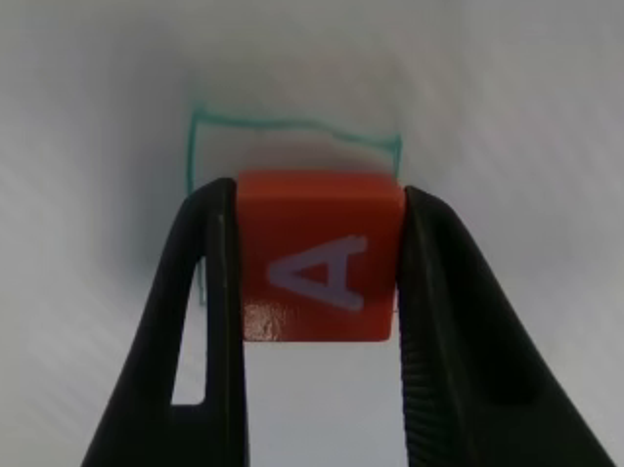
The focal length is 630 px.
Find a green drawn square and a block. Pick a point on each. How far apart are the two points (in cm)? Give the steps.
Green drawn square: at (300, 124), depth ≈ 12.0 cm
Block: at (317, 262), depth ≈ 11.4 cm
Offset across the image ≈ 2.6 cm
Depth offset = 12.0 - 11.4 = 0.6 cm
Straight-line distance = √(offset across the image² + depth offset²) = √(2.6² + 0.6²) = 2.7 cm
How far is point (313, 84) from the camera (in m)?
0.12
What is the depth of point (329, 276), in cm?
11.5
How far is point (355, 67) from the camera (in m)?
0.12
